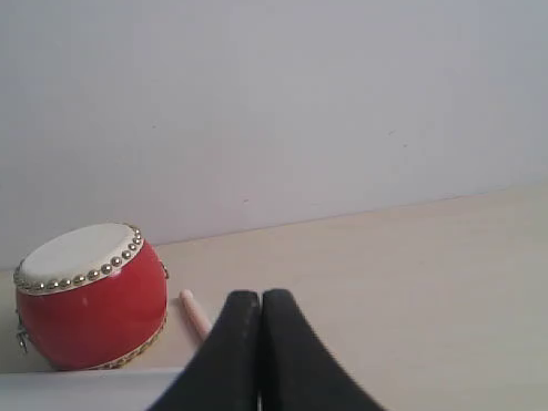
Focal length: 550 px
Check whether the width of the drum is under 6.7 centimetres. Reply YES or NO.
NO

What is the distance between the camera and the drum? Roughly is fine. Say it as you would aloud.
forty-nine centimetres

